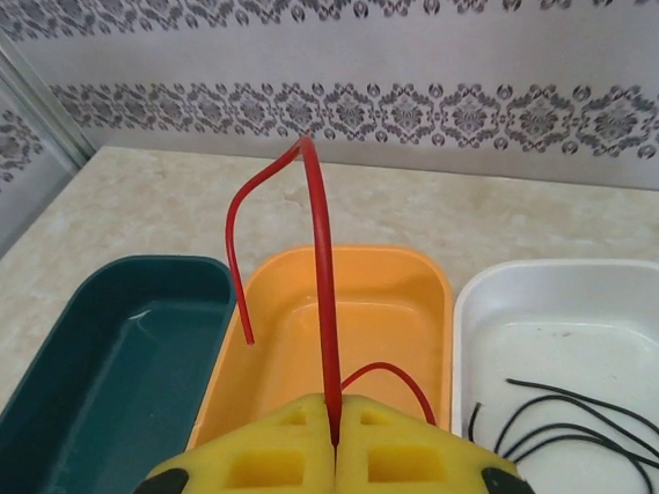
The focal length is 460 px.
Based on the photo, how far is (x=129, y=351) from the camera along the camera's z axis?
43.0 cm

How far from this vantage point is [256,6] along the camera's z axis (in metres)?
0.413

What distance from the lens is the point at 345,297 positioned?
40.6 cm

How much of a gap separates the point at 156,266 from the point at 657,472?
40.5 centimetres

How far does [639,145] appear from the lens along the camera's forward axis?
0.386m

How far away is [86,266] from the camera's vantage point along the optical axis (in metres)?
0.524

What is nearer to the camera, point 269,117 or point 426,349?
point 426,349

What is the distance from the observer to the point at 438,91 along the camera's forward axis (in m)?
0.417

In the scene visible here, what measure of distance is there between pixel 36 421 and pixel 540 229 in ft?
1.505

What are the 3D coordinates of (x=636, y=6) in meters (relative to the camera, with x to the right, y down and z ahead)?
(0.211, -0.165, 0.311)

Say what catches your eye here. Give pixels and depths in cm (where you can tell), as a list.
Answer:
- red cable [323, 267]
- orange tub [396, 253]: 35.5 cm

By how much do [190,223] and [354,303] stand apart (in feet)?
0.769

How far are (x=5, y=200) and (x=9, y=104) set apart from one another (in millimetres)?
129

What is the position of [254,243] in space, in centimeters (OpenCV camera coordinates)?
(-8.0, -0.4, 48.6)

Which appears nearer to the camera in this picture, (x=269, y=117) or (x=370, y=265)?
(x=370, y=265)

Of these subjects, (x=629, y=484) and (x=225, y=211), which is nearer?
(x=629, y=484)

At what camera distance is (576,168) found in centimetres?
42.6

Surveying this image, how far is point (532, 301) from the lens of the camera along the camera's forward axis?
346 millimetres
